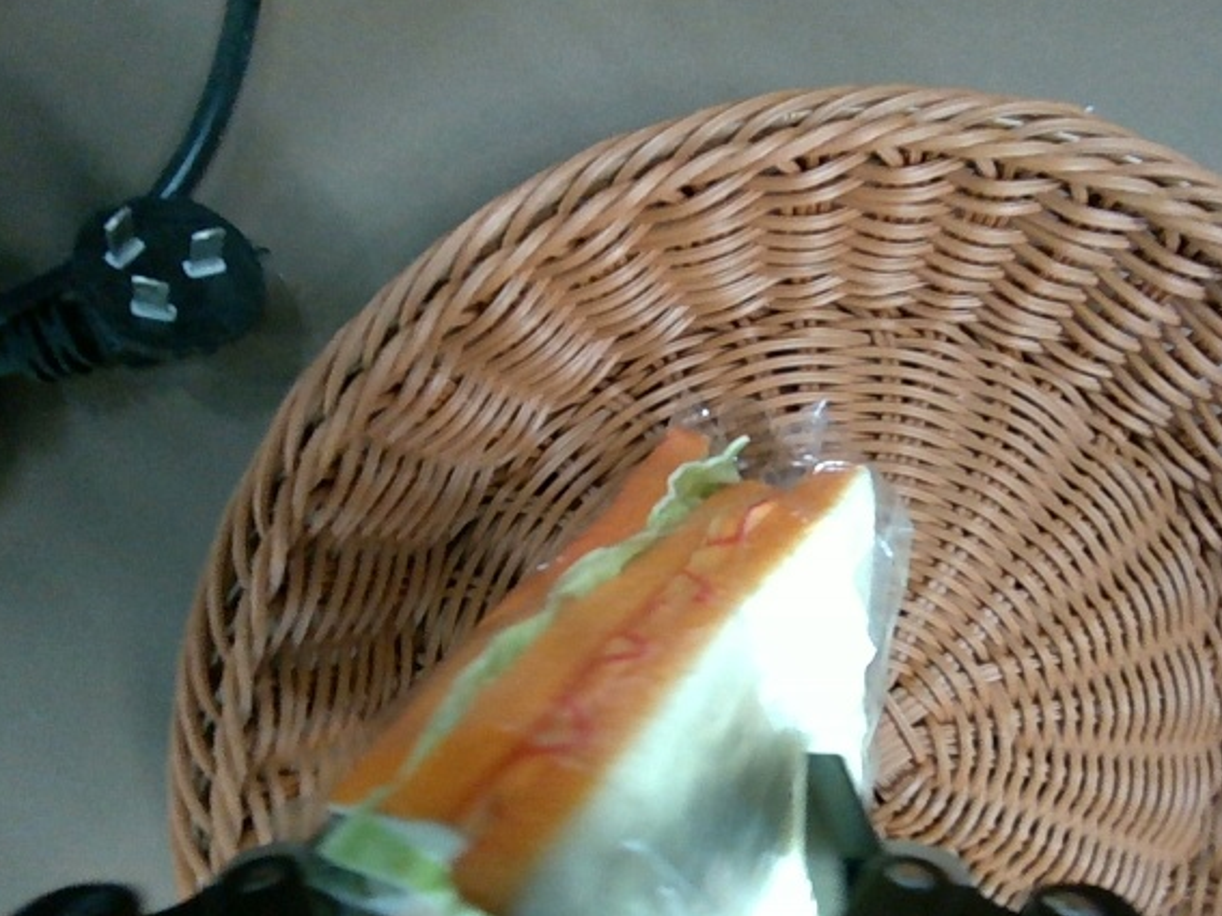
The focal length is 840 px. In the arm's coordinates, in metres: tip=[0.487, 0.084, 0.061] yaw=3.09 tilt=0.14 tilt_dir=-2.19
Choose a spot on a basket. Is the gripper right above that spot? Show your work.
Basket: pixel (1093, 361)
Where the gripper would land: (618, 785)
Error right in the picture ≈ 0.120 m
Error up in the picture ≈ 0.088 m
Picture right, in the arm's axes = (cos(yaw), sin(yaw)) = (cos(3.09), sin(3.09)) = (-0.999, 0.052)
Picture up, in the arm's axes = (-sin(yaw), cos(yaw)) = (-0.052, -0.999)
Move = error right * picture right + error up * picture up = 0.120 * (-0.999, 0.052) + 0.088 * (-0.052, -0.999) = (-0.124, -0.082) m
Goal = tip + move = (0.487, 0.084) + (-0.124, -0.082) = (0.363, 0.002) m
Distance to move = sqrt((-0.124)^2 + (-0.082)^2) = 0.149 m
Lined up (within 0.02 m)? 0.149 >= 0.02, so no
